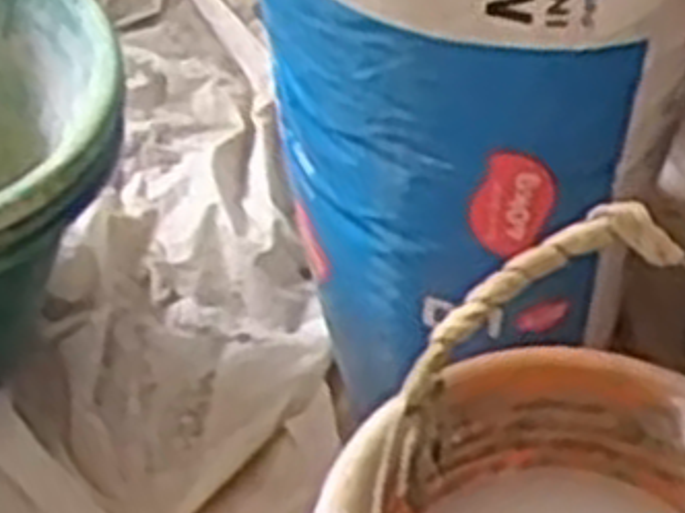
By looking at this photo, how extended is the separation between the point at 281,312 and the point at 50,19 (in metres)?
0.233

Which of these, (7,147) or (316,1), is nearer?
(316,1)

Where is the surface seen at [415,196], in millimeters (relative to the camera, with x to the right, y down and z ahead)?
(37, -30, 808)

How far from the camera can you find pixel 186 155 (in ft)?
3.560

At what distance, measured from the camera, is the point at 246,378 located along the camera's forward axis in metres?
0.958

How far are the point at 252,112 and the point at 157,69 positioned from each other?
91 mm

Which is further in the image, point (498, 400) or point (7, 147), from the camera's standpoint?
point (7, 147)

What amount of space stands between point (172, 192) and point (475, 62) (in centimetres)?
36.2

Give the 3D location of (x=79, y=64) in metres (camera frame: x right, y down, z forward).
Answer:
(-0.147, -0.107, 0.888)

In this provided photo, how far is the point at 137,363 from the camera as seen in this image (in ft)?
3.159

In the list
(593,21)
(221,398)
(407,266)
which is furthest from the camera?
(221,398)

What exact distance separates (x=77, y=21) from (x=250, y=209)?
0.206m

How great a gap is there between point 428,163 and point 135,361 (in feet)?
0.868

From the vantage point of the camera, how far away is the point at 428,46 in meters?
0.753

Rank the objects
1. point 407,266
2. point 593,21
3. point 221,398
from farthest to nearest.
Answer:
point 221,398 → point 407,266 → point 593,21

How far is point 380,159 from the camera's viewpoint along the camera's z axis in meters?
0.811

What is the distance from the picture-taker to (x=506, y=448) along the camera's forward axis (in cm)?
79.3

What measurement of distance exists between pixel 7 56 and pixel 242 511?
30.4 cm

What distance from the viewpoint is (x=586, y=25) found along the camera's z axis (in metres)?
0.743

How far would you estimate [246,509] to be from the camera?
34.94 inches

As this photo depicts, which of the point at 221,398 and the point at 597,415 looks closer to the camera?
the point at 597,415

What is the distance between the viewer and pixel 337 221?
0.871 meters

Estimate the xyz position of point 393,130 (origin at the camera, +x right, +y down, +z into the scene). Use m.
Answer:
(0.025, -0.062, 0.794)
